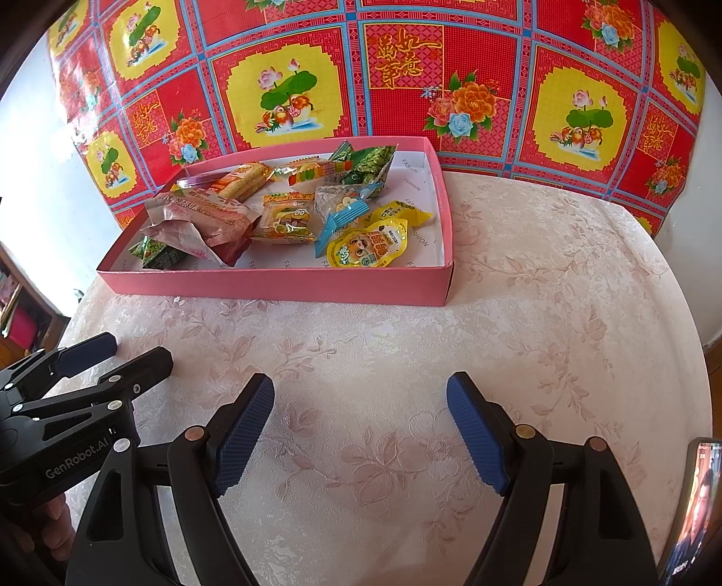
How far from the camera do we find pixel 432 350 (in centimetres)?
13.4

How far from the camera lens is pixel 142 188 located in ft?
0.919

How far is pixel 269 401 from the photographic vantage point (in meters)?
0.109

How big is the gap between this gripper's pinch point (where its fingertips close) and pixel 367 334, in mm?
24

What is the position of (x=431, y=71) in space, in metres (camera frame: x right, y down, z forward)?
(0.060, -0.197, 0.171)

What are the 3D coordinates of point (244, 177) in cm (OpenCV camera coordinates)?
(-10.9, -11.6, 22.3)

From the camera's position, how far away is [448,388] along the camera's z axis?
113mm

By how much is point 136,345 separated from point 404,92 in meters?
0.297

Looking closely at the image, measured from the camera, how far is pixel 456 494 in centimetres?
9.1

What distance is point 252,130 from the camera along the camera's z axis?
229 millimetres

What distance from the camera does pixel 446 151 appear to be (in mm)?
233

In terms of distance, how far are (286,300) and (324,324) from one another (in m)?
0.029

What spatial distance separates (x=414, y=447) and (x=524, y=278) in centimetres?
12.4

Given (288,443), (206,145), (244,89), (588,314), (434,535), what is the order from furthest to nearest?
(206,145) → (244,89) → (588,314) → (288,443) → (434,535)

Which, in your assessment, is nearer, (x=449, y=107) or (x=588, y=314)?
(x=588, y=314)

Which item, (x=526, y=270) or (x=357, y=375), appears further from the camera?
(x=526, y=270)

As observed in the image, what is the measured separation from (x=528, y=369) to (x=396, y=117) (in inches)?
9.06

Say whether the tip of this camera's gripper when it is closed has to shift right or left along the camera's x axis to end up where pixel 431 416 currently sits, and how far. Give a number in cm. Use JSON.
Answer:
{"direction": "right", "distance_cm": 3.0}

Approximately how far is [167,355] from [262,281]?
2.96 inches

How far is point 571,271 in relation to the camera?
157 mm

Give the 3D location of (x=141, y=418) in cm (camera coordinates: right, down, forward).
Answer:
(-13.3, 7.1, 11.6)

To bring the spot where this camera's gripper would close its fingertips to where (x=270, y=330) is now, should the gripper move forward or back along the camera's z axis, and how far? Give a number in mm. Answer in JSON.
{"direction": "forward", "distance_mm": 19}

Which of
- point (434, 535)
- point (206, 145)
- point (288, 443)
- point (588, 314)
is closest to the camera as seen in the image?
point (434, 535)

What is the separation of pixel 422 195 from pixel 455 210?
0.030m

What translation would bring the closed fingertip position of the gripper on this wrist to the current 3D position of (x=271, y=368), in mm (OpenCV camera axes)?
(-47, -3, 5)

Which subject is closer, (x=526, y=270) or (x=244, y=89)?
(x=526, y=270)

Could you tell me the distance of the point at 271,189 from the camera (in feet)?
0.780
